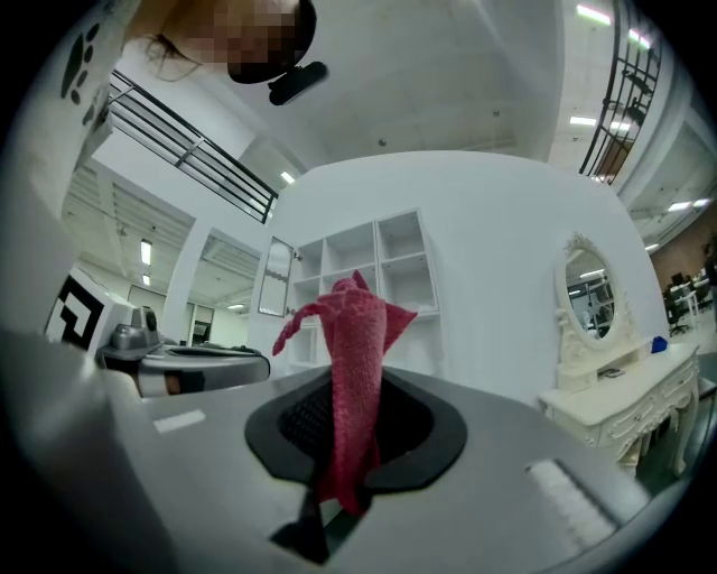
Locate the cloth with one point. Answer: <360, 335>
